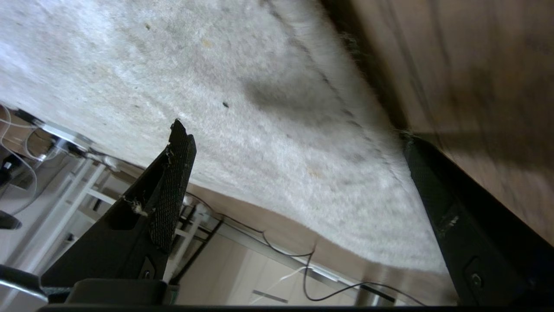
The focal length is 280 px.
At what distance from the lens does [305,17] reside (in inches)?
4.55

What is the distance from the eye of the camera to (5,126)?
1.231 metres

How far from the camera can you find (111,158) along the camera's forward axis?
45.54 inches

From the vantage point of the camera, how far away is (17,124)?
123.9 cm

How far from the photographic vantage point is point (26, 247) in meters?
1.469
